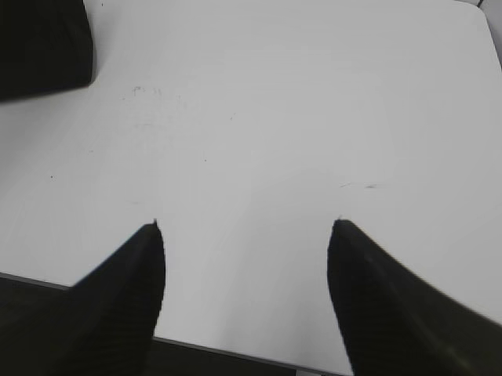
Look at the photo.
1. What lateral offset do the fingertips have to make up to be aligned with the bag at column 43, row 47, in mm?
left: 209 millimetres
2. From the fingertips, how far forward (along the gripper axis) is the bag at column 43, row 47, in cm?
approx. 33.1 centimetres
